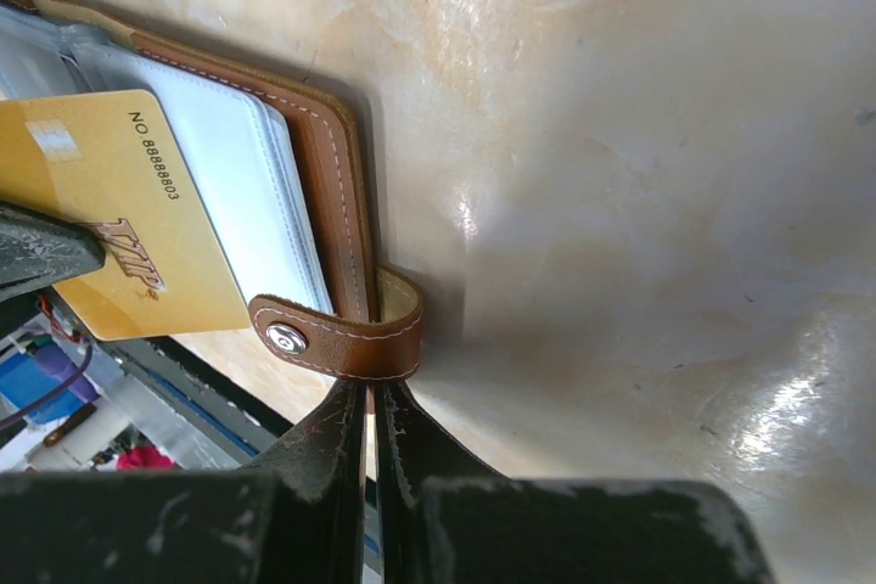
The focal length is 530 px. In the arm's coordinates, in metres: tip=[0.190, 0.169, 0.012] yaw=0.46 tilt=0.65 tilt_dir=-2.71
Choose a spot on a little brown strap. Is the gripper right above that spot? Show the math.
Little brown strap: at (363, 352)
Spot straight below the gripper: (378, 362)
Gap right in the image ≈ 0.010 m, after correcting for the viewing angle (in raw pixels, the point is left of the landing spot)
Gap up in the image ≈ 0.033 m
Image right, in the arm's axes = (cos(yaw), sin(yaw)) = (cos(0.46), sin(0.46)) = (0.896, 0.444)
Image up, in the arm's axes = (-sin(yaw), cos(yaw)) = (-0.444, 0.896)
Move = gap right · image right + gap up · image up = 0.010 · (0.896, 0.444) + 0.033 · (-0.444, 0.896) = (-0.006, 0.034) m
Target = tip + move = (0.190, 0.169) + (-0.006, 0.034) = (0.184, 0.203) m
Length of the move = √((-0.006)² + 0.034²) = 0.035 m
Lined up (within 0.02 m)? 0.035 ≥ 0.02, so no
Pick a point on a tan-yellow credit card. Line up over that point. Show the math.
Tan-yellow credit card: at (73, 157)
Spot straight below the gripper: (378, 362)
Gap right in the image ≈ -0.071 m
Gap up in the image ≈ 0.052 m
Image right, in the arm's axes = (cos(yaw), sin(yaw)) = (cos(0.46), sin(0.46)) = (0.896, 0.444)
Image up, in the arm's axes = (-sin(yaw), cos(yaw)) = (-0.444, 0.896)
Move = gap right · image right + gap up · image up = -0.071 · (0.896, 0.444) + 0.052 · (-0.444, 0.896) = (-0.087, 0.015) m
Target = tip + move = (0.190, 0.169) + (-0.087, 0.015) = (0.103, 0.184) m
Length of the move = √((-0.087)² + 0.015²) = 0.088 m
Already lined up (within 0.02 m)? 0.088 ≥ 0.02, so no
